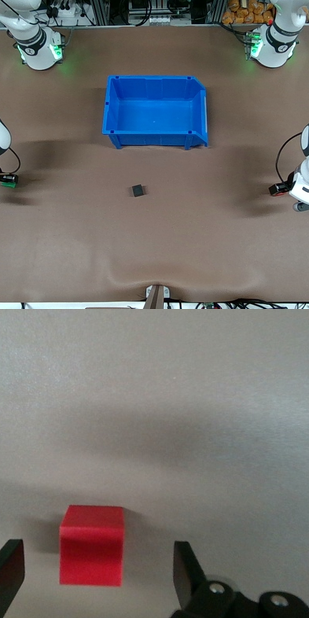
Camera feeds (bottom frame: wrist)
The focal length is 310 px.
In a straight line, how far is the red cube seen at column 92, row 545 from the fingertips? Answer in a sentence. The gap from the gripper tips to the red cube seen at column 92, row 545 is around 1.9 centimeters.
